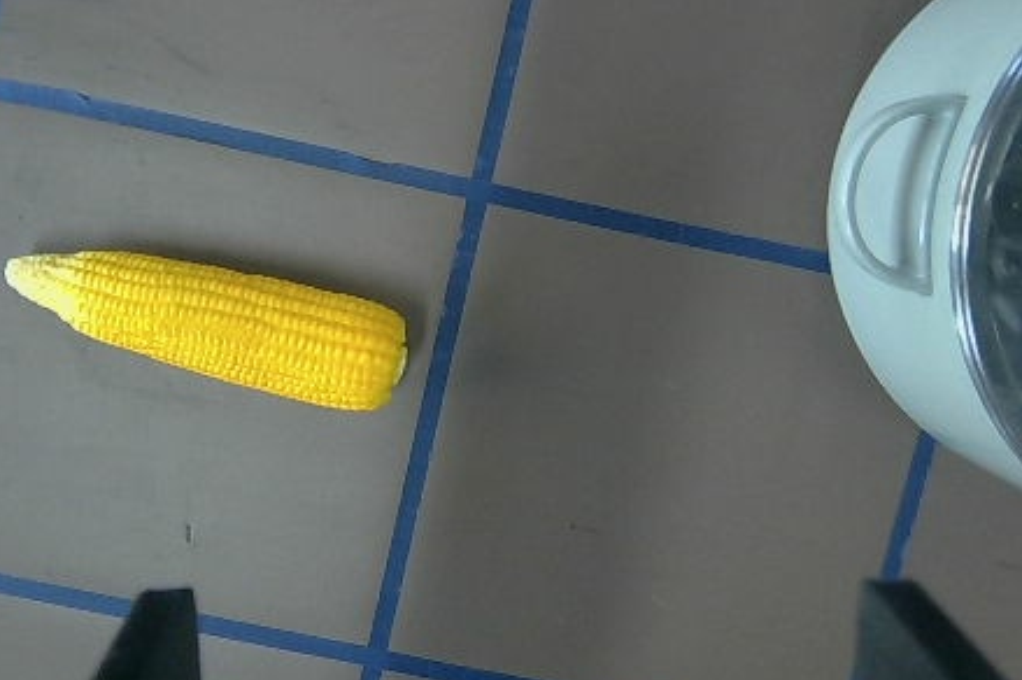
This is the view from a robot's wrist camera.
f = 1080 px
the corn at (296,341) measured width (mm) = 46
